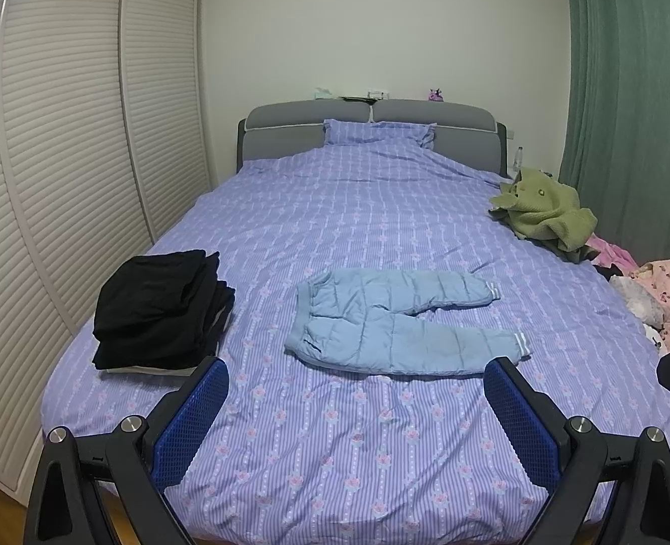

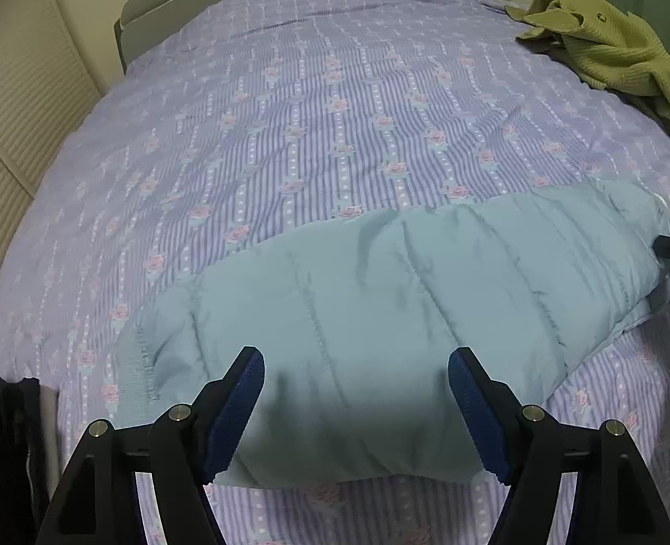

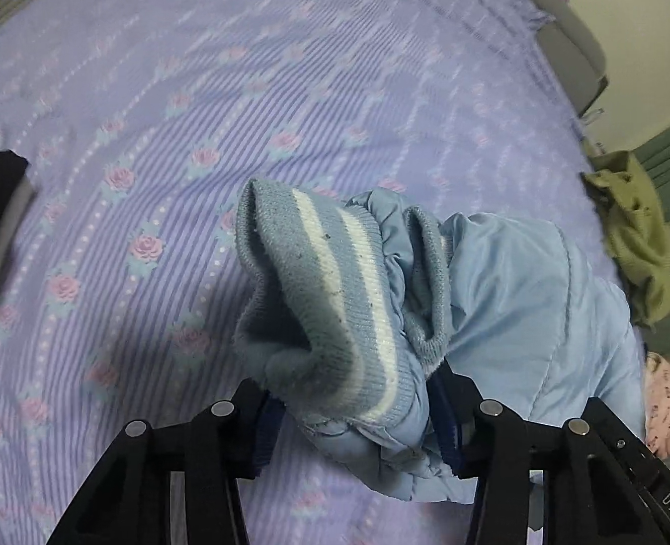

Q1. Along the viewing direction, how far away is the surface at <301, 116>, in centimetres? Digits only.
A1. 24

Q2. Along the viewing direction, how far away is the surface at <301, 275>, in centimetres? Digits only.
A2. 7

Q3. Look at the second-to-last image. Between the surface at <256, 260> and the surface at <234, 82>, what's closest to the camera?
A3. surface at <256, 260>

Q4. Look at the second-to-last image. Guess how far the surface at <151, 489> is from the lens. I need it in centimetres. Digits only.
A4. 16

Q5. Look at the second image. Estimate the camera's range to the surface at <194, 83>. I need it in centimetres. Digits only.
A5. 50

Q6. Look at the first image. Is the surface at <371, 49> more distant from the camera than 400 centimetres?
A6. no

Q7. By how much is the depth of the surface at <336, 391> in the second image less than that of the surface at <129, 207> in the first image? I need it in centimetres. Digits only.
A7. 136

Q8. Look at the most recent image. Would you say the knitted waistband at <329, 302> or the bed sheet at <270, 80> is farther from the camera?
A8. bed sheet

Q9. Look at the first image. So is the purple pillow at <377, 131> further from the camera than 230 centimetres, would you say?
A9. no

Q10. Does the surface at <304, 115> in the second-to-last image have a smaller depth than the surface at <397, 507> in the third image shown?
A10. no

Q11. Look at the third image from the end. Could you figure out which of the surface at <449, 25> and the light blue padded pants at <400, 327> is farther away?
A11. surface at <449, 25>

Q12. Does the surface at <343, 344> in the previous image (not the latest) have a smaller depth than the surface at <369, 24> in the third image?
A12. yes

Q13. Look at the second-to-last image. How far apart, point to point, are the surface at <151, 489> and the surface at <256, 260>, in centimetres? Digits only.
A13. 20

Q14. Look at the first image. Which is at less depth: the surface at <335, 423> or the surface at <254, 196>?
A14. surface at <335, 423>

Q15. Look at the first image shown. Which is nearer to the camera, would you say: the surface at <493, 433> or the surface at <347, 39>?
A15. surface at <493, 433>

